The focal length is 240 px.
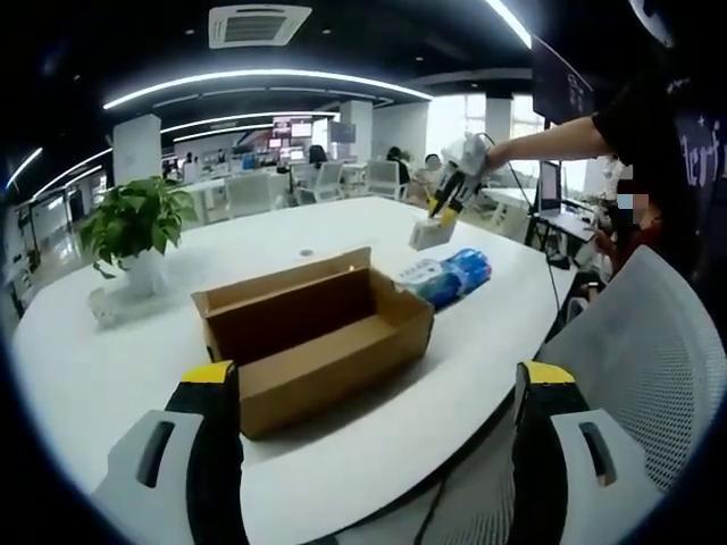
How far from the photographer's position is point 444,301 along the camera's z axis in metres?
0.469

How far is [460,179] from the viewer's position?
0.467 m

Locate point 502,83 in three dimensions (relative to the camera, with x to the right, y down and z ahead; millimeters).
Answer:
(2689, -3781, 3446)

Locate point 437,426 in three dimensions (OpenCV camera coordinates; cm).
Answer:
(7.9, 20.2, 24.2)

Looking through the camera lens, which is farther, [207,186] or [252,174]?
[207,186]

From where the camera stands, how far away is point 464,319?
432 millimetres

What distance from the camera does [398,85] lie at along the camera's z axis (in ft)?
14.311

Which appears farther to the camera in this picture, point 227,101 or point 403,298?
point 227,101

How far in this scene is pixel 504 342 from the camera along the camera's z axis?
1.216 ft

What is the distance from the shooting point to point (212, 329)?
10.89 inches

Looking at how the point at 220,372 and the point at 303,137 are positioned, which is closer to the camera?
the point at 220,372

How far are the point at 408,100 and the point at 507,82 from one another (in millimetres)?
2903

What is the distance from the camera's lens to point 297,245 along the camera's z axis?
728 mm

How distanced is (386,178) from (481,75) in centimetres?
286.5

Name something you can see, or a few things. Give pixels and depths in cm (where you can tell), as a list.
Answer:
- potted plant (136, 227)
- blue soft wipes pack (449, 276): 46.8 cm
- white carton (432, 233): 49.1 cm
- brown cardboard shoe box (312, 329): 38.6 cm

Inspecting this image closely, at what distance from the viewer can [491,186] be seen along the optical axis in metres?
4.238

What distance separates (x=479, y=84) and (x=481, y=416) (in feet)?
19.467

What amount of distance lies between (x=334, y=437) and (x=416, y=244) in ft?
1.263
